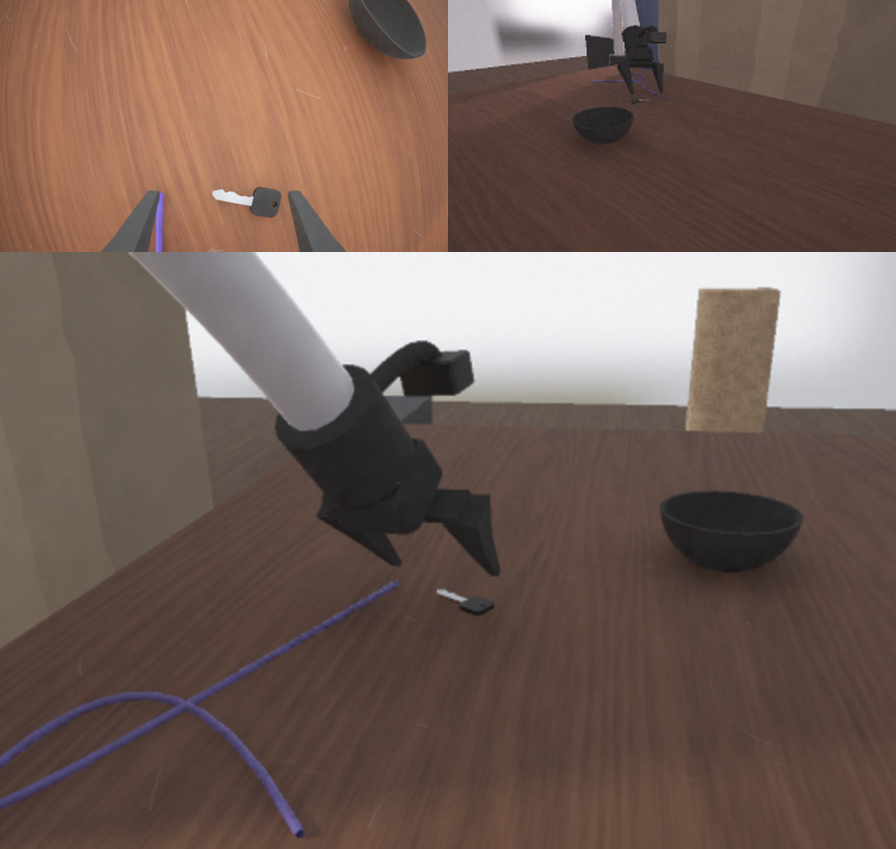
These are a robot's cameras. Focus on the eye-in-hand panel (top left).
Input: Need the left-right offset of the bowl at (392, 22) wrt the fingertips. Tell me briefly.
Output: 19.3 cm to the right, approximately.
Input: Along the line the hand is pointing, how far ahead of the fingertips does the bowl at (392, 22) lie? Tell me briefly.
Output: Approximately 12.3 cm.
